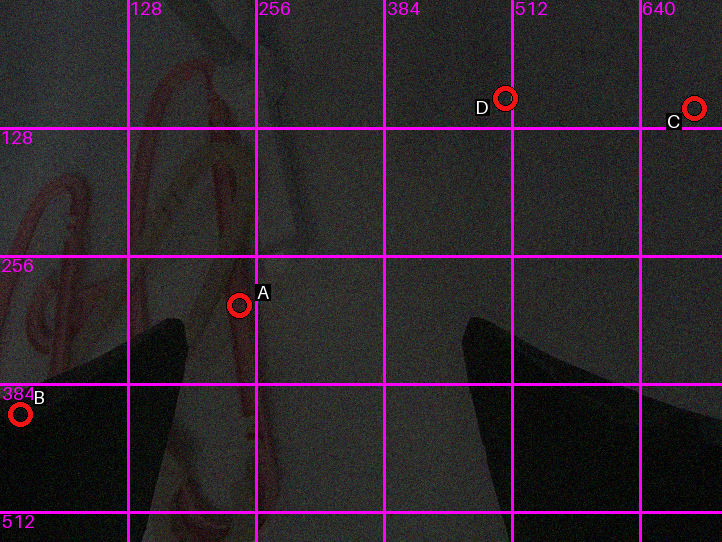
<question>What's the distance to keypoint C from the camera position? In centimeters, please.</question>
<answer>30.1</answer>
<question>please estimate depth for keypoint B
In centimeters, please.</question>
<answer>7.3</answer>
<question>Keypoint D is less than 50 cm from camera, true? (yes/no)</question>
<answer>Yes</answer>
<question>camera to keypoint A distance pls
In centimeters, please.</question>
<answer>35.0</answer>
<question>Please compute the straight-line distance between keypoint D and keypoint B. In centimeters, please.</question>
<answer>33.9</answer>
